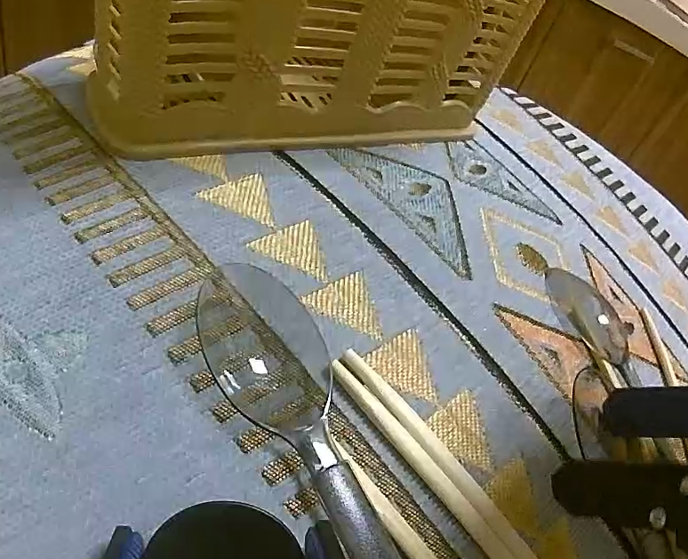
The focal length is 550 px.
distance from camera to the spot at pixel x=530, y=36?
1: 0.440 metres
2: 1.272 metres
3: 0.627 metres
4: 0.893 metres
3
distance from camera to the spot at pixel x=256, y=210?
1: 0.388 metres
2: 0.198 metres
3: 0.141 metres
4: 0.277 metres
2
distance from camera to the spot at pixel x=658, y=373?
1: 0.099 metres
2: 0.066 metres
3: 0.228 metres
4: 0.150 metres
3
